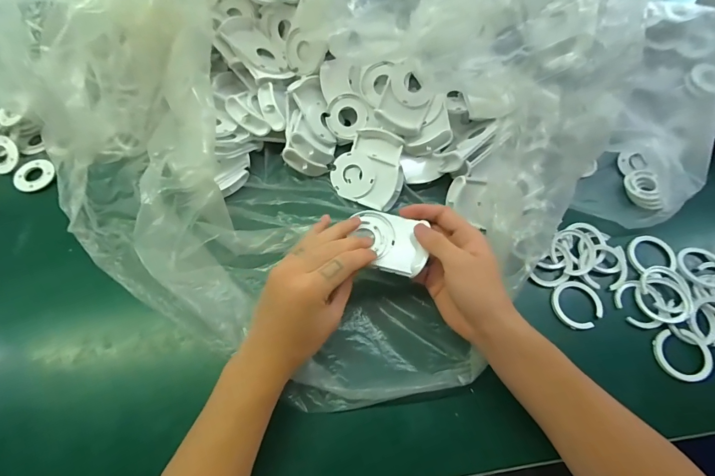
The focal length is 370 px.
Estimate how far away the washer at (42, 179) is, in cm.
44.3
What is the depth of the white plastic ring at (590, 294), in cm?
39.0
